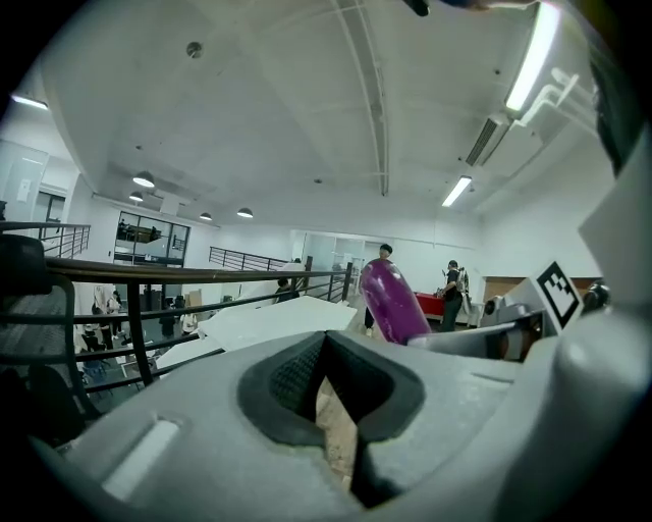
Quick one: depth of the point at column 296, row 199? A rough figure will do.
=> Approximately 5.50 m.
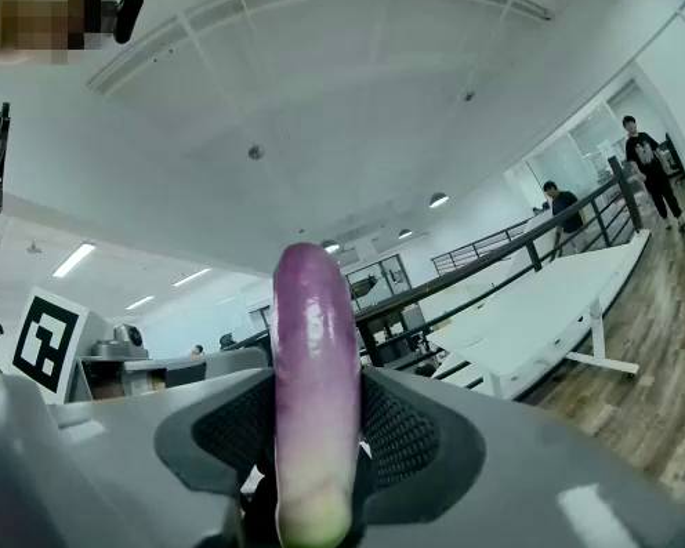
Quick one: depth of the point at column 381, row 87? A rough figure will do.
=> Approximately 2.45 m.
